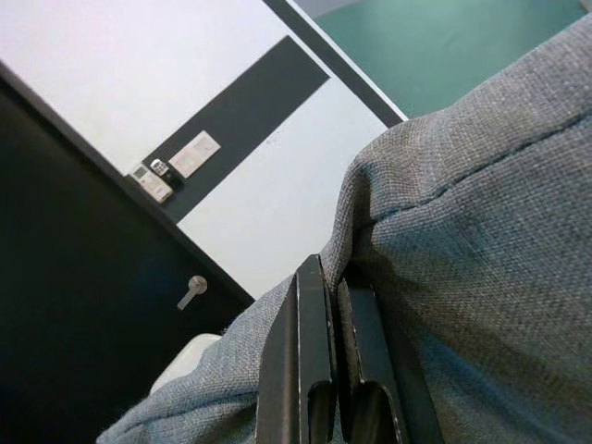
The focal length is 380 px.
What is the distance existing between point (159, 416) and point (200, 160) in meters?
1.158

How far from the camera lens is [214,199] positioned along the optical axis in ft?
3.882

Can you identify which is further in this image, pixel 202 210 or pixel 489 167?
pixel 202 210

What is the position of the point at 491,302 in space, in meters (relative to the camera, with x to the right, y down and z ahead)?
(0.042, 0.019, 0.077)

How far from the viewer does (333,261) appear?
95 millimetres

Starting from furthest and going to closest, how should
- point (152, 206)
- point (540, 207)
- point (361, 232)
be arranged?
point (152, 206)
point (361, 232)
point (540, 207)

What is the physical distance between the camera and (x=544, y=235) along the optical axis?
0.066 meters

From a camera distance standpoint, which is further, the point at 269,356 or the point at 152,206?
the point at 152,206

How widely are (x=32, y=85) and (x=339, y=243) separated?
1408 mm

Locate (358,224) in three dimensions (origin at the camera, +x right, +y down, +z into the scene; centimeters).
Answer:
(1.7, 0.3, 9.5)

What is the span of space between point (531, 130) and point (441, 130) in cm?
1.9

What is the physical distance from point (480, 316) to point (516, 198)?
0.095ft

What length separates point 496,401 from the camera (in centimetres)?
8.9

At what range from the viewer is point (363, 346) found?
7.4cm

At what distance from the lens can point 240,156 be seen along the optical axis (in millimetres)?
1243

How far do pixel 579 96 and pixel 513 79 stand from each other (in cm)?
1.3

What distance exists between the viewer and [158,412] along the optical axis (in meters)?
0.121

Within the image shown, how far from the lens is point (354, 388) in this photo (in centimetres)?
6.9

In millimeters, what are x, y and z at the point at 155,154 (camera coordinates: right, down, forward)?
(-441, -191, 1201)

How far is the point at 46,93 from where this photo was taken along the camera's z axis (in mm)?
1166

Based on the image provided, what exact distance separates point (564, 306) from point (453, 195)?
0.028m

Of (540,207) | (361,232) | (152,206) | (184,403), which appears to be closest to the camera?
(540,207)
